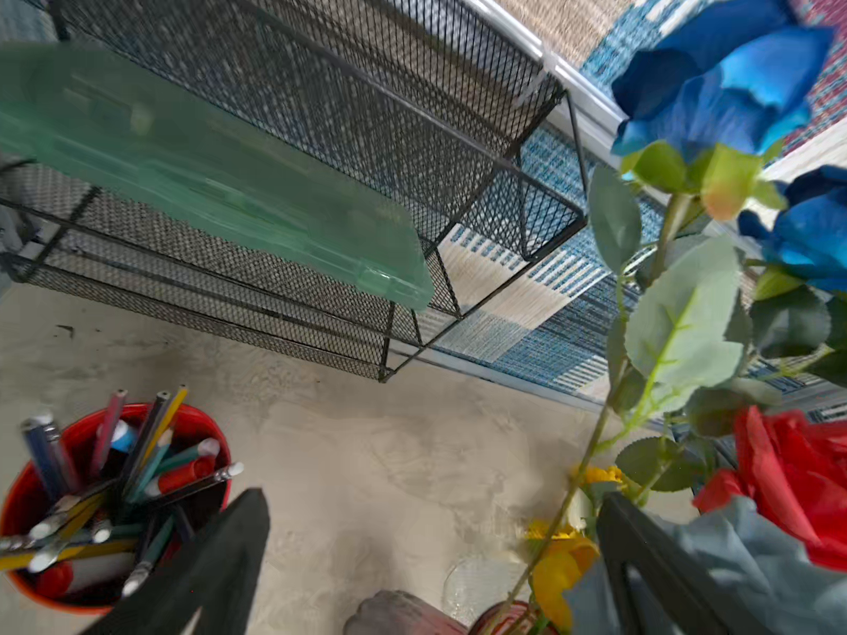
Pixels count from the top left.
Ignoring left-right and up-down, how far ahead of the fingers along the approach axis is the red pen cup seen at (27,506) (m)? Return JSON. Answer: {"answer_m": 0.066}
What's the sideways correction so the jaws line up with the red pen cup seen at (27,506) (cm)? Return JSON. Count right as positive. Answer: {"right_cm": -22.9}
